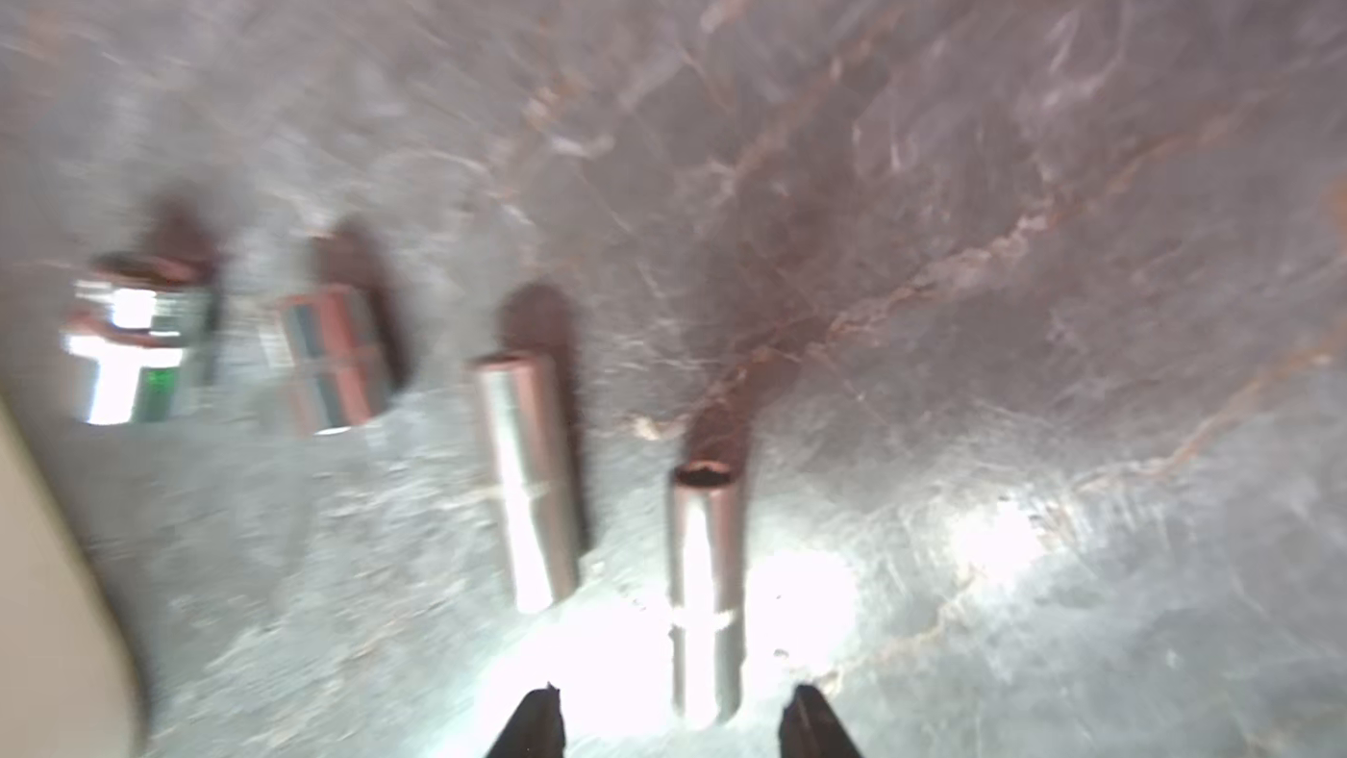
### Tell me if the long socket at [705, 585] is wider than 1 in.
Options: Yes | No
No

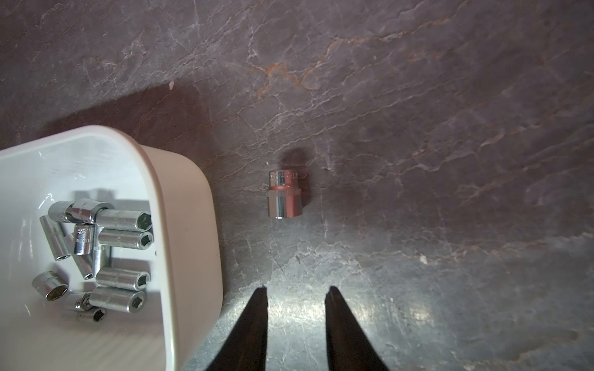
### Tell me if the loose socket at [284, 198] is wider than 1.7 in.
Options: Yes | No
No

